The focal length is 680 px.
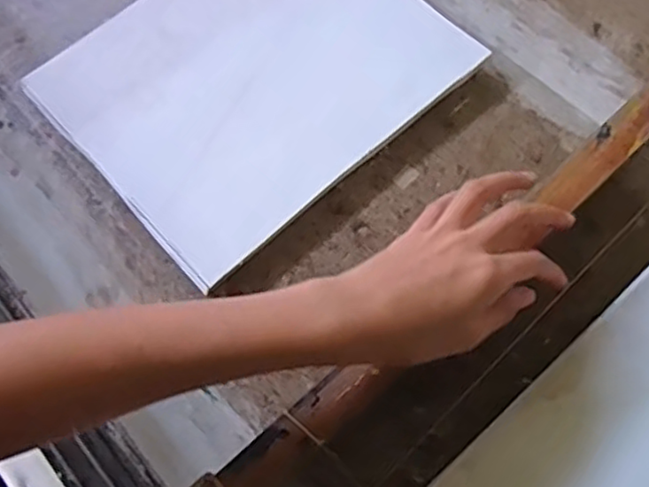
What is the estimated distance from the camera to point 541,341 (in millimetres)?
441

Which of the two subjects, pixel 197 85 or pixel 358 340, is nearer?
pixel 358 340

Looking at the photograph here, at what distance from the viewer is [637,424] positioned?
384 millimetres

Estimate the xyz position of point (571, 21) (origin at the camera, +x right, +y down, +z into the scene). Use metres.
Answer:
(0.195, -0.176, 0.530)

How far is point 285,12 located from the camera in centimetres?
50.1

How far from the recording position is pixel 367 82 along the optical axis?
1.582 feet

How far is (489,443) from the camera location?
0.39m

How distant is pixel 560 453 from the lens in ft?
1.25

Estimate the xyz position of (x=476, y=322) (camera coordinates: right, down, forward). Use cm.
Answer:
(7.9, 4.1, 35.6)

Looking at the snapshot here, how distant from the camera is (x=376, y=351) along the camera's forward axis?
0.34 m

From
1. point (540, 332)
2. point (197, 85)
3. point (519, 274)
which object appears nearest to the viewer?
point (519, 274)

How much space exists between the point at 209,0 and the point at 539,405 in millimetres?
368

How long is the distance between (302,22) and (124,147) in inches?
6.29

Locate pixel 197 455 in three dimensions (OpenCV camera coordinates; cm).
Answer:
(-7.9, 13.1, 42.8)

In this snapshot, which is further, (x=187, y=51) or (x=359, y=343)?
(x=187, y=51)

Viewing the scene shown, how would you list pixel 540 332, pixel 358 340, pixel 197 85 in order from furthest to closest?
pixel 197 85
pixel 540 332
pixel 358 340

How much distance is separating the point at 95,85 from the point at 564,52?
0.36m

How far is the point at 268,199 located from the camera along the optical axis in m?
0.46

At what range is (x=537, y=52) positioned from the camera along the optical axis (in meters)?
0.52

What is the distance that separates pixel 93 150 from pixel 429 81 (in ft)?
0.81

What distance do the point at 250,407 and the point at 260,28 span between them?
0.27 metres

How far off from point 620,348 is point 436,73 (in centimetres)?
22.4
